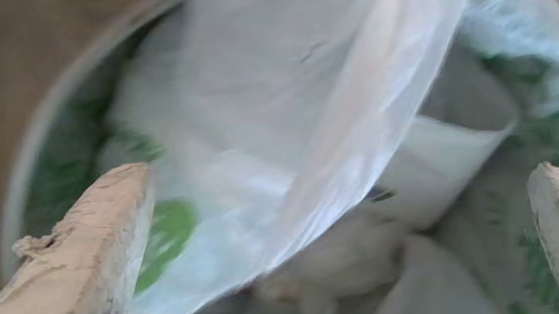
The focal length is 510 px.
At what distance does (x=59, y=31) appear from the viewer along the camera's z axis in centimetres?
42.0

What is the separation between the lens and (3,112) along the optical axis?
0.432 m

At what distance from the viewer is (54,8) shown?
416mm

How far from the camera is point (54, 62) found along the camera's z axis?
42.6cm

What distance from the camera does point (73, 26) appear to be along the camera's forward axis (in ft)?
1.378
